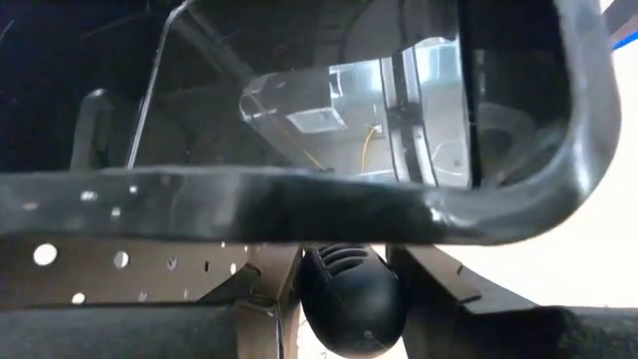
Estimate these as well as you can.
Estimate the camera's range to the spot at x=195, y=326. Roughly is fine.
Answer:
It's roughly 4 cm from the lens.
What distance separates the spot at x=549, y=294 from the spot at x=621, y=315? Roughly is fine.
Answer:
About 28 cm.
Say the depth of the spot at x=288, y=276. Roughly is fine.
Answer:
Maybe 7 cm.
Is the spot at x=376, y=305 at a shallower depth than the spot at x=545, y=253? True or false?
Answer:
True.
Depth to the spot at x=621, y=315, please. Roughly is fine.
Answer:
It's 4 cm away.
